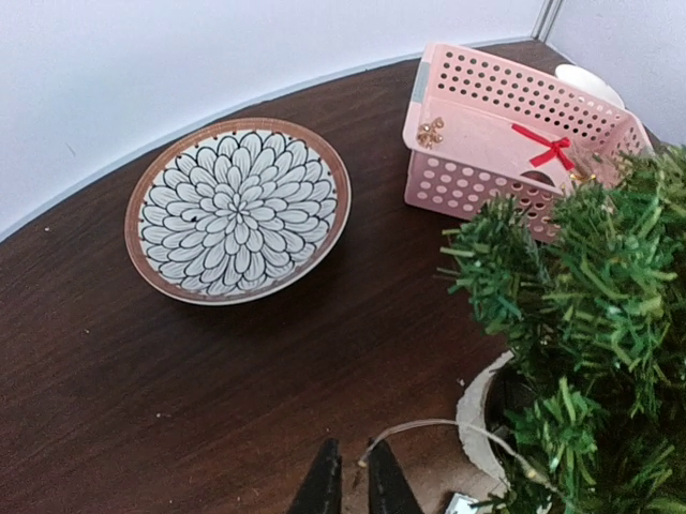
depth of the plate at (238, 210)
Report lengths in m. 0.321 m
Not the pixel distance, the real one: how far is the plate at (238, 210) from the basket at (482, 182), in m? 0.219 m
Estimate how far from the lens the basket at (482, 182) is. Report lengths in m. 0.285 m
Between the surface at (190, 138) and the surface at (368, 174), how far is it, in m? 0.189 m
